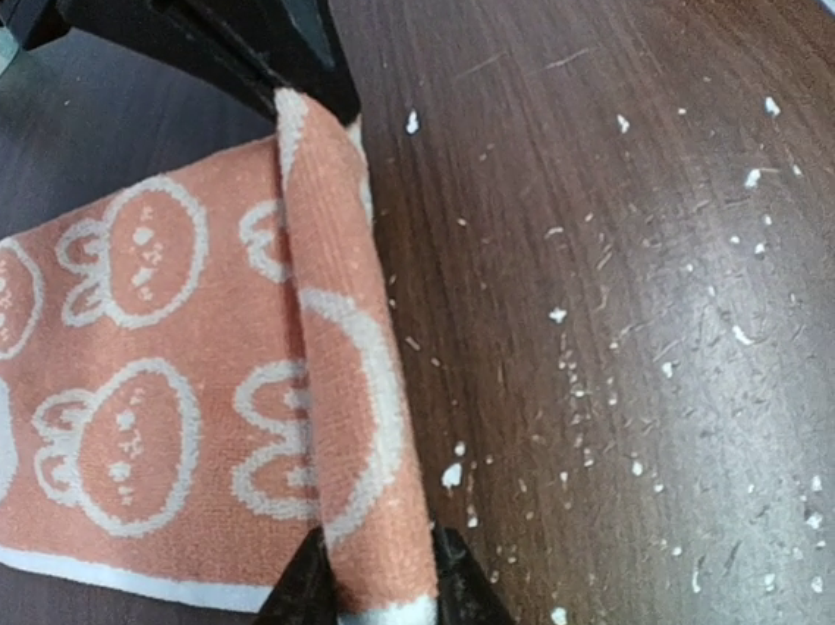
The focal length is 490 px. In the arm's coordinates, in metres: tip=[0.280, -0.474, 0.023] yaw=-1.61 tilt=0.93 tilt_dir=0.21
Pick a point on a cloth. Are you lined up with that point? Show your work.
Cloth: at (165, 389)
Going straight down, the gripper lands at: (383, 551)
Offset right in the picture ≈ -0.059 m
Offset up in the picture ≈ 0.038 m
Picture right, in the arm's axes = (cos(yaw), sin(yaw)) = (cos(-1.61), sin(-1.61)) = (-0.039, -0.999)
Picture up, in the arm's axes = (-sin(yaw), cos(yaw)) = (0.999, -0.039)
Move = offset right × picture right + offset up × picture up = -0.059 × (-0.039, -0.999) + 0.038 × (0.999, -0.039) = (0.040, 0.057) m
Target = tip + move = (0.280, -0.474) + (0.040, 0.057) = (0.320, -0.417) m
Distance to move = √(0.040² + 0.057²) = 0.070 m
Lined up (within 0.02 m)? 0.070 ≥ 0.02, so no
